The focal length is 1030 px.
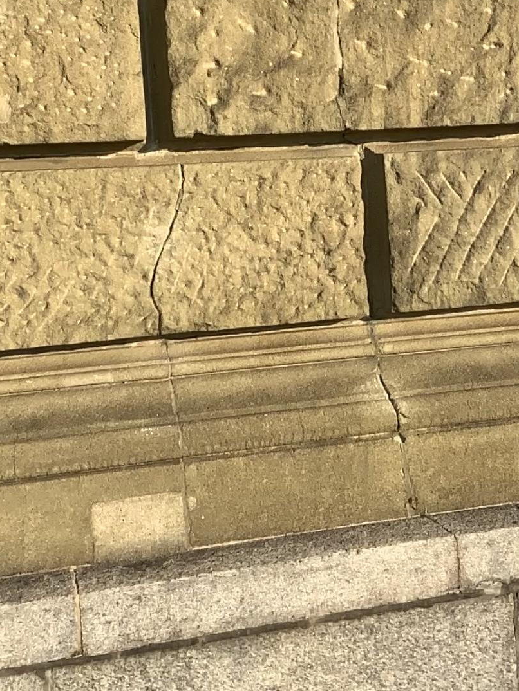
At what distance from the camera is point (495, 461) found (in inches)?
110

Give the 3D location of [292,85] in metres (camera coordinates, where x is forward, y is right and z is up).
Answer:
(2.63, 0.08, 0.68)

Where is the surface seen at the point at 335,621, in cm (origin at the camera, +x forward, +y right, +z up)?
(260, 19, -67)

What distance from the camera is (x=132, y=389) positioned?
265 cm

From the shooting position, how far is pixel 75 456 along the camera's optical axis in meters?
2.56

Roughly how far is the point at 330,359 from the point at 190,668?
84cm

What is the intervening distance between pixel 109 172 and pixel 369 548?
3.73ft

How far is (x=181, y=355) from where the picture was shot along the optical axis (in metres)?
2.70

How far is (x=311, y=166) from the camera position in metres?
2.68

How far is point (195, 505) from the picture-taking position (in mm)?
2625

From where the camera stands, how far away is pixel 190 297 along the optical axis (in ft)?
8.75

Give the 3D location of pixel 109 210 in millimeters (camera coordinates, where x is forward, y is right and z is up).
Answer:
(2575, -379, 339)

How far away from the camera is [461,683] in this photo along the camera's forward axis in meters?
2.69

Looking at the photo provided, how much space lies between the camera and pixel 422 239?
281cm
